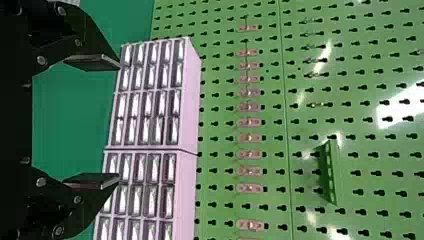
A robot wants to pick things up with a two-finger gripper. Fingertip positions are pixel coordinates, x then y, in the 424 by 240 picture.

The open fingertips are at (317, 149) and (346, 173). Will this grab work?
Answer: Yes

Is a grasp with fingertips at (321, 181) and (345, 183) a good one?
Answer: Yes

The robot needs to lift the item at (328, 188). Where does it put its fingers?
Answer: [[321, 170], [343, 172]]

